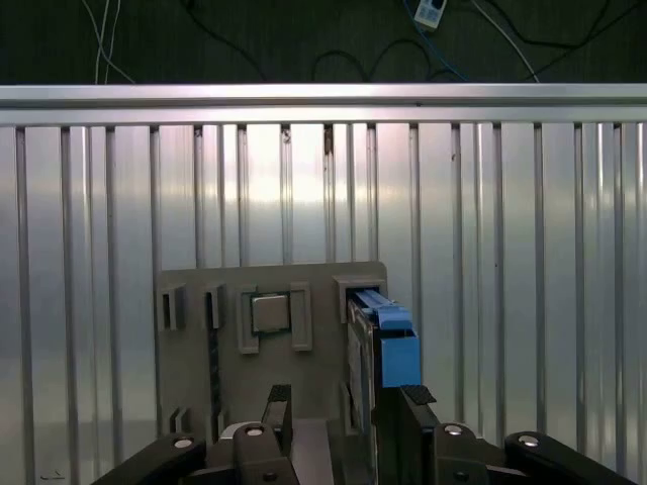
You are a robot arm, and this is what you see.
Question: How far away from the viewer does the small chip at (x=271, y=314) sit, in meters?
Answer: ~0.353 m

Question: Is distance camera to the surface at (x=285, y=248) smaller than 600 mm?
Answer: yes

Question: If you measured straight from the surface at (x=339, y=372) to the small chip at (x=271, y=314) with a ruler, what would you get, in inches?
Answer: ~3.2 in

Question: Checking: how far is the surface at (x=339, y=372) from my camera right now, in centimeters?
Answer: ~36.5 cm

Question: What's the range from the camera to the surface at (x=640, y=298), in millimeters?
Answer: ~385 mm

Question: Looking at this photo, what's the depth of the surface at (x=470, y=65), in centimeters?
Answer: ~121.9 cm

